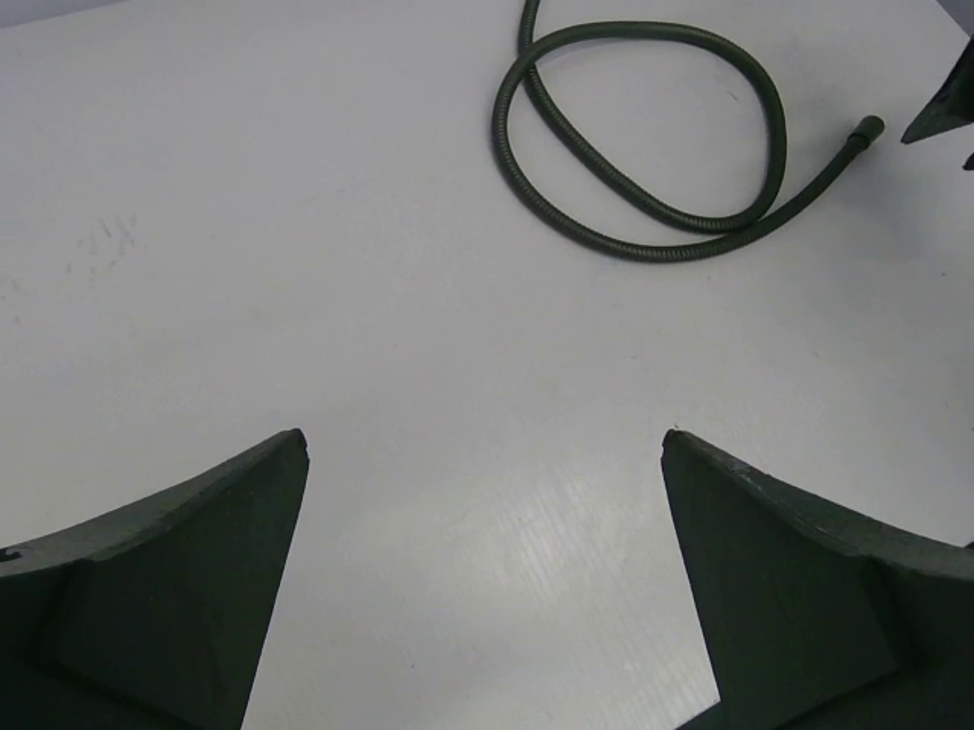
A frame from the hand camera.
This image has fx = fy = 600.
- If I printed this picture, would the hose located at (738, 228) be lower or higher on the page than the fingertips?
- higher
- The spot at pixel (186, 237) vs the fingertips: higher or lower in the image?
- higher
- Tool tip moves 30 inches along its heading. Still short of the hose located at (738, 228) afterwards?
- nope
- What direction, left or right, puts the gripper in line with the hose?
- right
